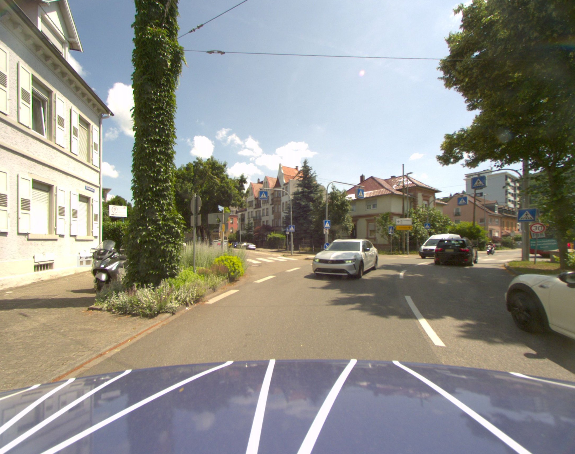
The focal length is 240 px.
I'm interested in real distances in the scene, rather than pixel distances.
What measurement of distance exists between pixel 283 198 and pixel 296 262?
39637 mm

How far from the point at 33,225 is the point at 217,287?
725 centimetres

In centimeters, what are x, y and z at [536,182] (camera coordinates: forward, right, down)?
(1225, 1170, -206)

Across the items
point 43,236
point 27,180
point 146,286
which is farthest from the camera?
point 43,236

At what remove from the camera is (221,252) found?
9.45 meters

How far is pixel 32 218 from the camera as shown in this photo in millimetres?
7939

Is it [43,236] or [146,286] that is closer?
[146,286]

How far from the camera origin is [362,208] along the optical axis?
34249 millimetres

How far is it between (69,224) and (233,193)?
17109mm

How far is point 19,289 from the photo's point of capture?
6985mm

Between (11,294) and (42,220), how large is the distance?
302 centimetres

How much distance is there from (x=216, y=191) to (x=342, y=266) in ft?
68.7

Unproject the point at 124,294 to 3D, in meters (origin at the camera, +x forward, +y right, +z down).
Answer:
(5.19, -3.74, 1.54)

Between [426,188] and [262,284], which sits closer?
[262,284]

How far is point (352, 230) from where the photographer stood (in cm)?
3592

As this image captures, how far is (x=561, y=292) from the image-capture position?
3499mm

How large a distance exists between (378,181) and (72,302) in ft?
119

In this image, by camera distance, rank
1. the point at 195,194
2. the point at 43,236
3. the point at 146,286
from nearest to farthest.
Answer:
the point at 146,286, the point at 43,236, the point at 195,194

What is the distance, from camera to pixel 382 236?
28.7 m

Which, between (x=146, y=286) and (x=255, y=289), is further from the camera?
(x=255, y=289)

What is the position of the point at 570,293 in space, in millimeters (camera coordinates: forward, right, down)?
(3357, 3715, 882)

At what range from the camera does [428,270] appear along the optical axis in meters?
12.1

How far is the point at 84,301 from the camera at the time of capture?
6052mm
